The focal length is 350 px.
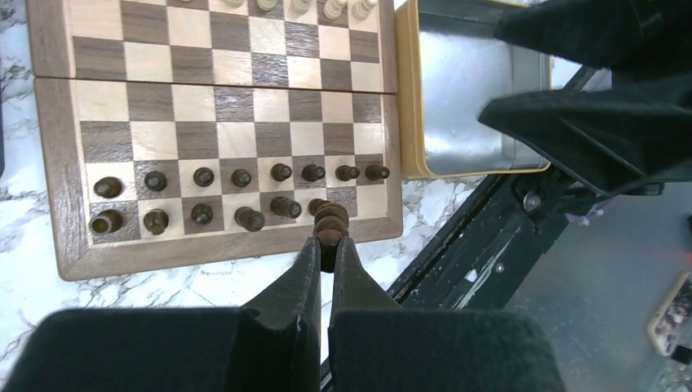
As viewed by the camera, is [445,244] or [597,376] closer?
[445,244]

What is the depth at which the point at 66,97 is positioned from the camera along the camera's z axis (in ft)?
0.80

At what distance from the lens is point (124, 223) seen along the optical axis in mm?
263

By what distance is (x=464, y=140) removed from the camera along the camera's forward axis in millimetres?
420

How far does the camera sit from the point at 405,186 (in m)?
0.39

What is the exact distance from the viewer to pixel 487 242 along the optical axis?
448mm

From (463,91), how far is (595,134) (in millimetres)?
271

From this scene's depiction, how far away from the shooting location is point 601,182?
0.18 meters

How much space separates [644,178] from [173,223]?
11.83 inches

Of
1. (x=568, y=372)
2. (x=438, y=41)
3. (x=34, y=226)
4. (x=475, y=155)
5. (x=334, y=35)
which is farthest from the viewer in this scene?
(x=568, y=372)

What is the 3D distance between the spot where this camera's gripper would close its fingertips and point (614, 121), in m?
0.13

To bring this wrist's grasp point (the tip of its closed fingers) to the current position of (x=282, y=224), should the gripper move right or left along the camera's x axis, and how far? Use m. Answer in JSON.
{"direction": "left", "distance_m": 0.051}

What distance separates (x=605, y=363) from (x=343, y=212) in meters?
0.63

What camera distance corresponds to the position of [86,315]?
0.03 metres

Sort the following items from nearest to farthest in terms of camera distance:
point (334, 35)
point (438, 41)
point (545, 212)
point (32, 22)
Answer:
point (32, 22) → point (334, 35) → point (438, 41) → point (545, 212)

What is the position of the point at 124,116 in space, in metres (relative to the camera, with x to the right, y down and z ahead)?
(-0.167, -0.062, 0.259)

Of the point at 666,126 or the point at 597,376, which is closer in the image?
the point at 666,126

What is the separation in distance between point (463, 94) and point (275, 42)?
0.750 ft

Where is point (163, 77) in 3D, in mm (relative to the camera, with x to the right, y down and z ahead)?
(-142, -94, 269)

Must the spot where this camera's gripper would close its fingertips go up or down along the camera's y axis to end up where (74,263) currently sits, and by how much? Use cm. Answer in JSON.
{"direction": "down", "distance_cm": 2.7}

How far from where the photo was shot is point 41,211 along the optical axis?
0.26 m

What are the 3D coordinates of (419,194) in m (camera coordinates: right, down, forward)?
(0.080, -0.006, 0.401)

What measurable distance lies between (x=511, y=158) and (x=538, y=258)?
14.7 cm

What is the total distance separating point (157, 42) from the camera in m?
0.27

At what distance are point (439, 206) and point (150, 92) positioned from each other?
0.31m

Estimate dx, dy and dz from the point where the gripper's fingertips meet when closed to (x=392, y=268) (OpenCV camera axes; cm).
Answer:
(5.5, 5.6, 24.1)

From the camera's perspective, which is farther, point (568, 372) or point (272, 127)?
point (568, 372)
